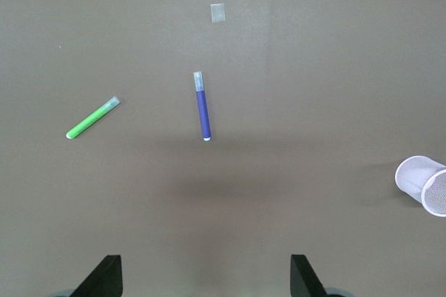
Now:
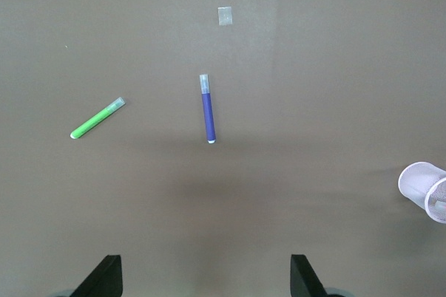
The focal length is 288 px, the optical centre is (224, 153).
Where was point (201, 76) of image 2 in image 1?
[195, 74]
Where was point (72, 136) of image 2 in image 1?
[68, 136]
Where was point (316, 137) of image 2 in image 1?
[311, 132]
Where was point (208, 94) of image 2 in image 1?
[202, 92]
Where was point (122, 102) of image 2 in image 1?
[117, 101]
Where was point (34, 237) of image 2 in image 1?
[33, 238]
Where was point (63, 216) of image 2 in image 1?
[62, 216]
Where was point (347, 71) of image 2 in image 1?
[341, 65]
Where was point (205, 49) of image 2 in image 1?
[198, 46]
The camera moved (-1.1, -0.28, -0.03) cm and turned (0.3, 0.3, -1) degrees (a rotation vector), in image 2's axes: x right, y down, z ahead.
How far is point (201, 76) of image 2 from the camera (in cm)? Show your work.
In image 1: (195, 74)
Lens distortion: small
With the camera's turn undone = (195, 74) rotated by (-0.3, -0.3, 1) degrees = (195, 75)
Shift in x = 195 - 201 = -6 px, too small to triangulate
Estimated depth ≈ 53.3 cm
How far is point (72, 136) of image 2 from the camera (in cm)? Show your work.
In image 1: (68, 136)
Lens distortion: small
With the camera's turn undone = (68, 136) rotated by (-0.3, -0.3, 1) degrees = (66, 135)
Shift in x = 66 - 72 = -6 px, too small to triangulate
Estimated depth ≈ 57.3 cm
